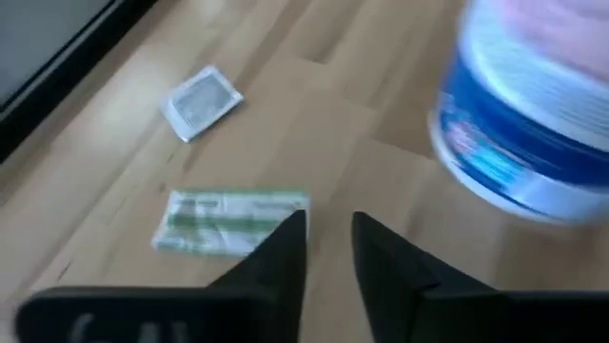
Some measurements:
> On which side, left or right, of the fingers is the narrow green-white strip packet at pixel x=219, y=222?
Left
> Quick one: depth of the square packet at pixel x=206, y=96?
23.4 cm
> What lateral offset do the fingertips have to make up to be aligned with the square packet at pixel x=206, y=96?
Left 8.7 cm
> How far forward must the end effector still travel before its fingertips come level with the narrow green-white strip packet at pixel x=219, y=222?
7.3 cm
> Determine, in the wrist camera frame, whether the TCP must shift up or down to point straight at the square packet at pixel x=206, y=96.
Up
